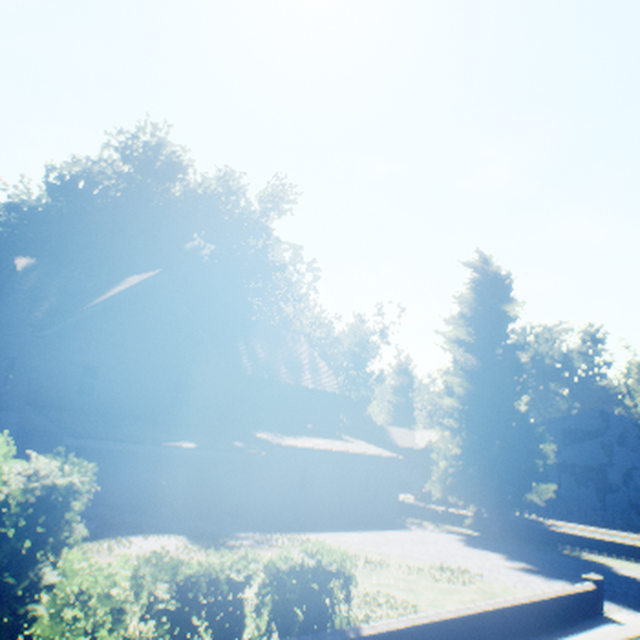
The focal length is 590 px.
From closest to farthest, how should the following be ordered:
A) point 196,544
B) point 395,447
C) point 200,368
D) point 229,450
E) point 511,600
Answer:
point 511,600 → point 196,544 → point 229,450 → point 200,368 → point 395,447

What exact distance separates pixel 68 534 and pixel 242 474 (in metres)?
21.7

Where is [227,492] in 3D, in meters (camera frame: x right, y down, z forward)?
(-4.64, 8.45, 30.34)

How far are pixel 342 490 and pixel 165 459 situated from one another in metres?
9.36

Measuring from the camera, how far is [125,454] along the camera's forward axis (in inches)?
1131

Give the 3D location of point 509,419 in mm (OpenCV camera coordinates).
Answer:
(10946, 5594, 35168)

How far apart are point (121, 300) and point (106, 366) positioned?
3.25 m

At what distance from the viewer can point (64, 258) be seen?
40464 millimetres

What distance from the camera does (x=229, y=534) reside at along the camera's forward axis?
23.3 m

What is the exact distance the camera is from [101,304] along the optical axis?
27.7m

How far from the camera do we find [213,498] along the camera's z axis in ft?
102

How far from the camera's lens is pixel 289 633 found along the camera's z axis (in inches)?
390

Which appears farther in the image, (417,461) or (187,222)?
(417,461)

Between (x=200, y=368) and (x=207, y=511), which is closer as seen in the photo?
(x=207, y=511)

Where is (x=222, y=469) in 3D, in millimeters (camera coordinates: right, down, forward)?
(-5054, 7477, 31051)

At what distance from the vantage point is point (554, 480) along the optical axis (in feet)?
170

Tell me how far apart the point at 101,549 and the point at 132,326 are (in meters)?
13.4

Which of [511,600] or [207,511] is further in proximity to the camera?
[207,511]

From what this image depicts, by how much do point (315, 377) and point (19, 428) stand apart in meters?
18.8

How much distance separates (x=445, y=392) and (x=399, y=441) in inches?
644

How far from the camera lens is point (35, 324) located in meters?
26.0

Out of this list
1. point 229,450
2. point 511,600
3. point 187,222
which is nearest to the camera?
point 511,600

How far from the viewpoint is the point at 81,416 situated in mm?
25562
